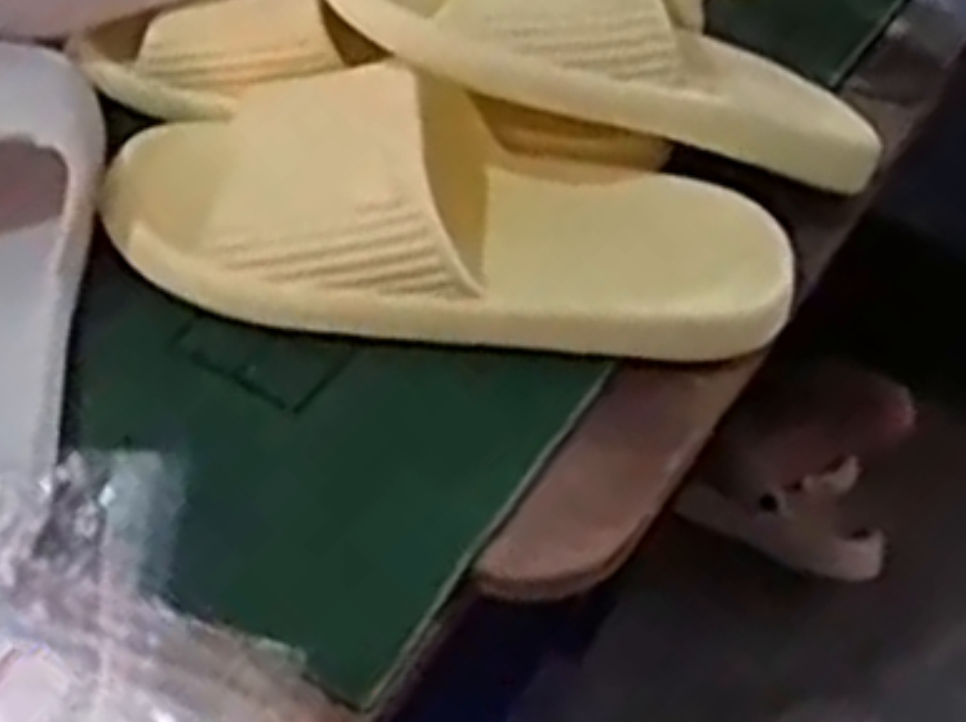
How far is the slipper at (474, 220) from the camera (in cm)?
65.7
